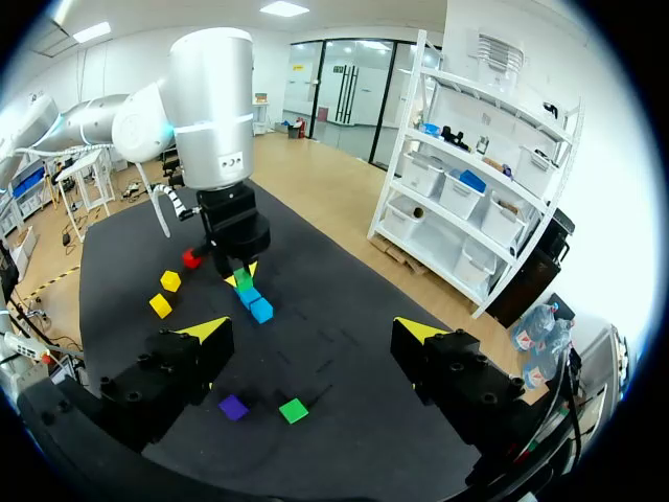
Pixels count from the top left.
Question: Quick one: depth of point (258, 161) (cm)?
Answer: Looks like 286.0 centimetres.

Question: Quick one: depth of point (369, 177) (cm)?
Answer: Looks like 296.8 centimetres.

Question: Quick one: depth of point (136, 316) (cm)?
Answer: Looks like 31.4 centimetres.

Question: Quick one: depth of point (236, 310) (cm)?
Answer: Looks like 38.9 centimetres.

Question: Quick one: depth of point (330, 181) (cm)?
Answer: Looks like 265.7 centimetres.

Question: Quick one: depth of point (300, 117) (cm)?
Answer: Looks like 399.7 centimetres.

